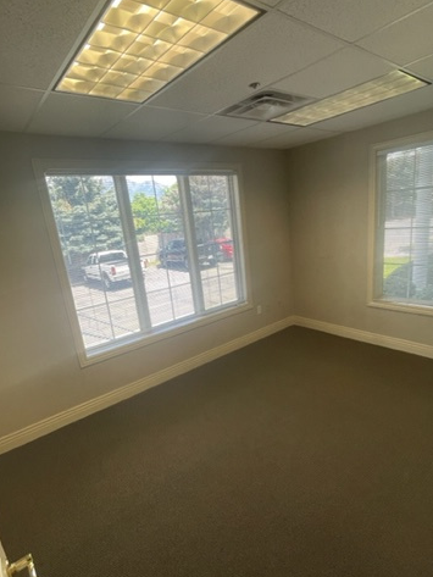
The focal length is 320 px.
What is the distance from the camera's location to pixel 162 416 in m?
2.80

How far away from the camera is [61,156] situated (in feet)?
8.88

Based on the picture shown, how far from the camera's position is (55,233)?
2704 millimetres

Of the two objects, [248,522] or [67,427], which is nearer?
[248,522]

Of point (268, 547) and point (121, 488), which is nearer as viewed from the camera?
point (268, 547)

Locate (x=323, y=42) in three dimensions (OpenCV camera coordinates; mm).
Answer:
(521, -1178, 1585)

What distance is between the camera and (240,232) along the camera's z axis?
3.93 m

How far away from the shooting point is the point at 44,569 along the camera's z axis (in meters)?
1.58

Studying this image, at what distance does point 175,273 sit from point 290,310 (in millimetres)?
1996

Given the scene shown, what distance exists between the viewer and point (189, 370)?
360 centimetres

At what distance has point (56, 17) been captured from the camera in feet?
4.13

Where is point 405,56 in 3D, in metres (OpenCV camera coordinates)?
(1.04, -1.27, 1.79)

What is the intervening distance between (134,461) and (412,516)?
5.94 ft

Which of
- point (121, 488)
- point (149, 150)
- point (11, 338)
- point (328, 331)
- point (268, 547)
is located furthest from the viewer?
point (328, 331)

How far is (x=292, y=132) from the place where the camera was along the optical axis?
331cm

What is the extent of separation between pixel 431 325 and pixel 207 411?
2485 millimetres

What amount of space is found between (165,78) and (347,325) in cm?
335

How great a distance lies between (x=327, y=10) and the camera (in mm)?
1334

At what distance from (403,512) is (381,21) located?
2.45 m

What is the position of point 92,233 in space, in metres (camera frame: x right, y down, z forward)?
(-1.12, -0.48, 2.94)

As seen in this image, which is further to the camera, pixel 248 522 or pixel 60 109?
pixel 60 109

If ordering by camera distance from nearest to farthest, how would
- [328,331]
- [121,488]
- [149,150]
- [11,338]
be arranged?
[121,488] < [11,338] < [149,150] < [328,331]

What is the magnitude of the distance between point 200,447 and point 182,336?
139cm
